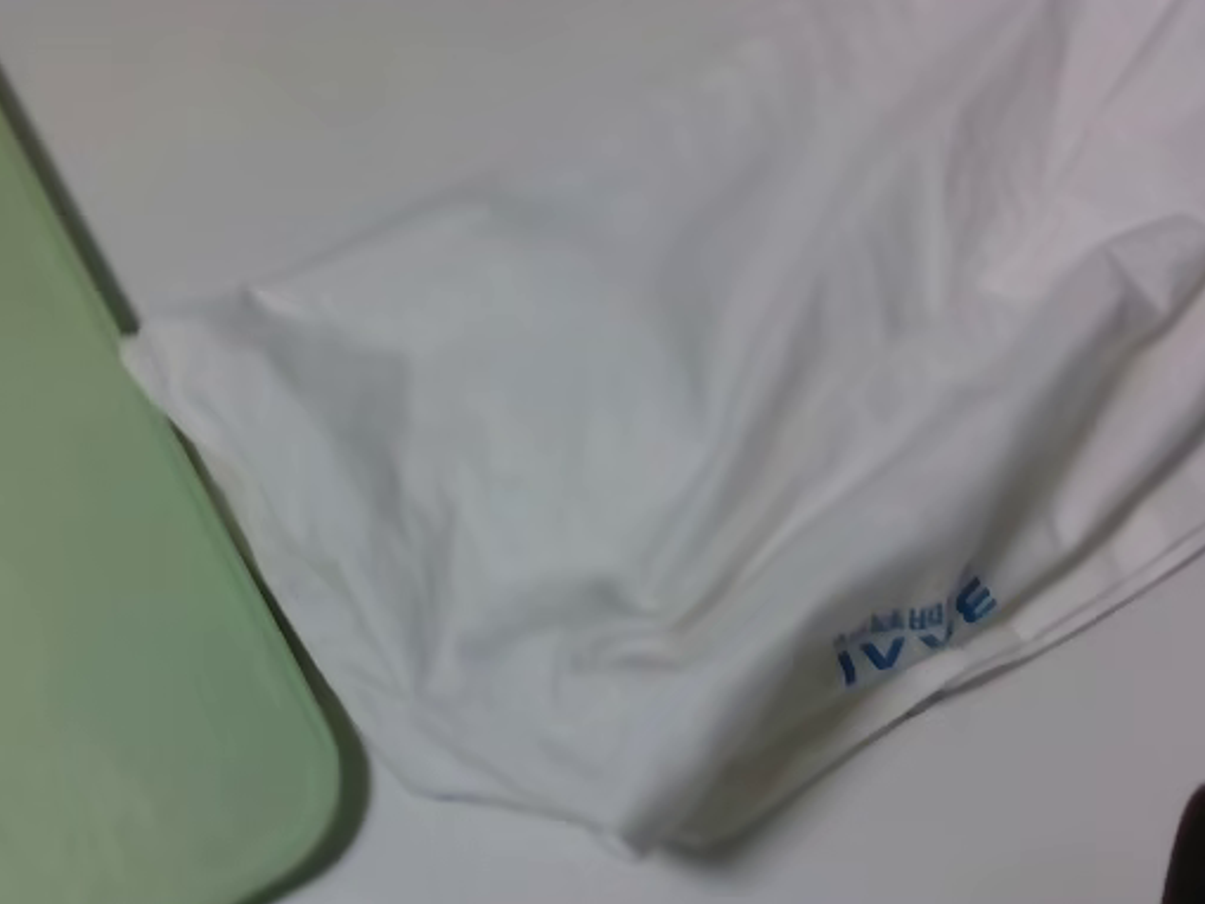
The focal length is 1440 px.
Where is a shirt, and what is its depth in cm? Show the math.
Pixel: (680, 462)
Opposite edges: (644, 99), (963, 690)
Apparent span = √((963 - 644)² + (690 - 99)²) = 672 px
Physical span ≈ 23.2 cm
Distance from the camera = focal length · physical span / apparent span = 1440 · 23.2 / 672 = 49.7 cm
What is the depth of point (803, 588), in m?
0.387
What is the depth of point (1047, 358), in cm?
41.9
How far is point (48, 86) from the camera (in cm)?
55.0
